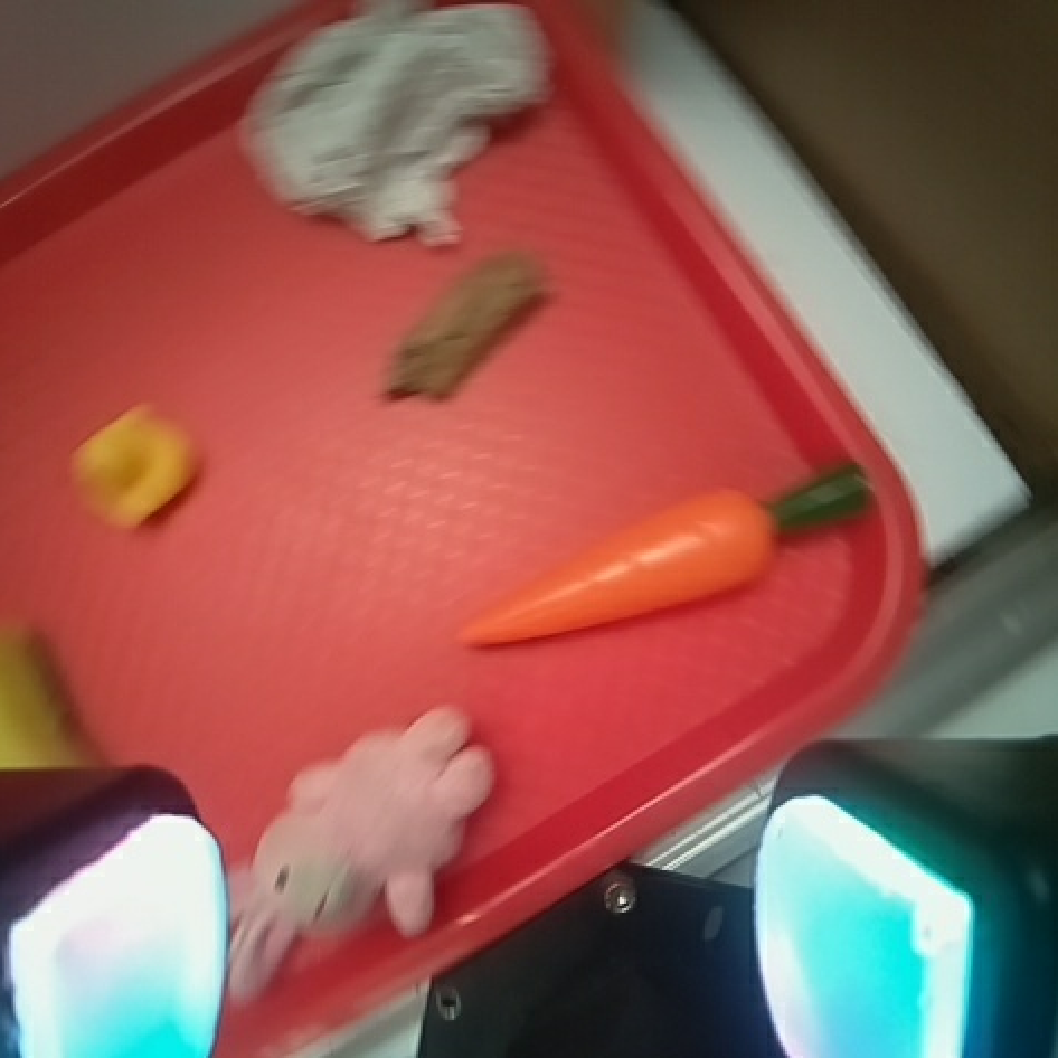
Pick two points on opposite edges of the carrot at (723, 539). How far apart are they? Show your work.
Real span ≈ 12.7 cm
Opposite edges: (467, 643), (865, 483)
Span in pixels = √((865 − 467)² + (643 − 483)²) = 429 px
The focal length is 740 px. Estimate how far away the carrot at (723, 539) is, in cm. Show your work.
Depth = focal length × real span ÷ span in pixels = 740 × 12.7 ÷ 429 = 21.9 cm
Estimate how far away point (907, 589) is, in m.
0.21
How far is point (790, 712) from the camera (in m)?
0.21
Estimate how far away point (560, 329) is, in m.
0.25
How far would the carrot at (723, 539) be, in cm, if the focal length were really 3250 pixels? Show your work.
Depth = focal length × real span ÷ span in pixels = 3250 × 12.7 ÷ 429 = 96.2 cm
